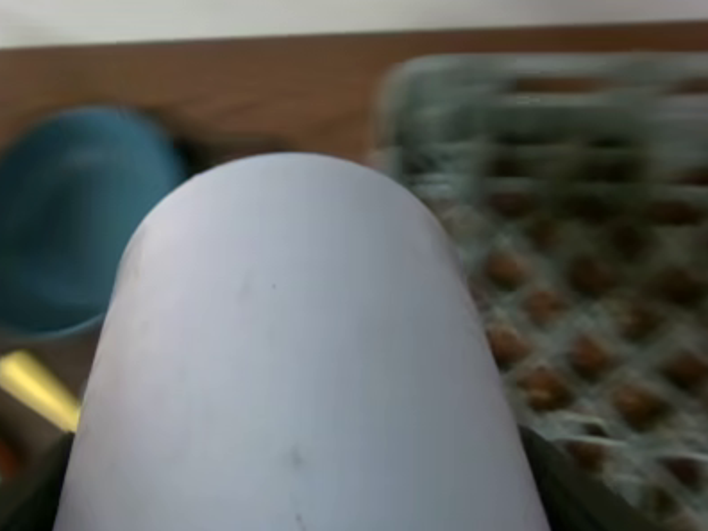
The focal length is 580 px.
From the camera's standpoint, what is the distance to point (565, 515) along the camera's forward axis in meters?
0.09

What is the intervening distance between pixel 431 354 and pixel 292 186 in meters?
0.04

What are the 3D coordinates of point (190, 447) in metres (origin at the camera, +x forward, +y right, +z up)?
(0.065, -0.019, -0.021)

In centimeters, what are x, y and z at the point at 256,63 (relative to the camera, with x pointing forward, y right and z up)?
(52.2, -9.0, 18.4)

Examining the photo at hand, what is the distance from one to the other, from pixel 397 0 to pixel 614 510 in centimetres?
47.4

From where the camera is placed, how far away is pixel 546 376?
0.39 metres

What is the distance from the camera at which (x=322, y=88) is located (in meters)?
0.50

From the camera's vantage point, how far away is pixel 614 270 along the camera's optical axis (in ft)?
1.33

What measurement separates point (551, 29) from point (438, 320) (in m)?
0.48

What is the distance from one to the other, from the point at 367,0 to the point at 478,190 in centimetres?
19.0

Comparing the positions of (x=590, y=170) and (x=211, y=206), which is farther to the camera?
(x=590, y=170)

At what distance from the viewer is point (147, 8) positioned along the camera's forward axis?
1.672 feet

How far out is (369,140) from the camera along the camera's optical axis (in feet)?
1.57

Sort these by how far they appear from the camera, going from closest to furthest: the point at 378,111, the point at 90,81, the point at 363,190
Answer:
the point at 363,190
the point at 378,111
the point at 90,81

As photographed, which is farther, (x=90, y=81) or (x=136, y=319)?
(x=90, y=81)

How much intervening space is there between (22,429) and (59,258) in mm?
143

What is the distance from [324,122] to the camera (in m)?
0.49

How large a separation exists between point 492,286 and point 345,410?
35.9 cm

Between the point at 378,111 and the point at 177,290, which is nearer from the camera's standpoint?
the point at 177,290

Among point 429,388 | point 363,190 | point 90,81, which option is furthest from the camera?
point 90,81

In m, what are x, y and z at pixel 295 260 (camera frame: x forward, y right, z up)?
(0.083, -0.009, 0.001)

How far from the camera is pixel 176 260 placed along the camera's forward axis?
87 millimetres

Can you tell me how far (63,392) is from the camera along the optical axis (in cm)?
43.0
